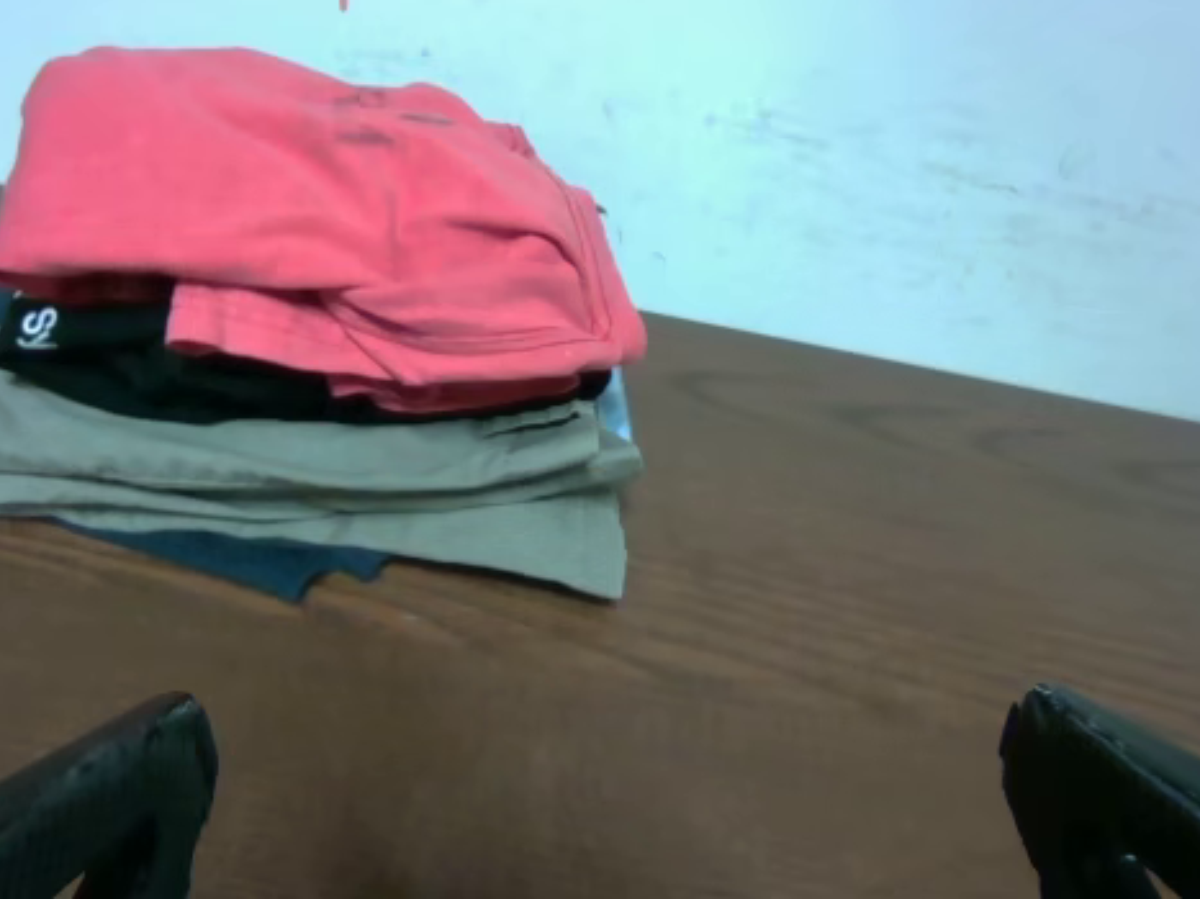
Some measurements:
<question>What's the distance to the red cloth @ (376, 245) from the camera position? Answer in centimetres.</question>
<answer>30.3</answer>
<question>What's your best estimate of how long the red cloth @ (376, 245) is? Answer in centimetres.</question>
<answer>22.8</answer>
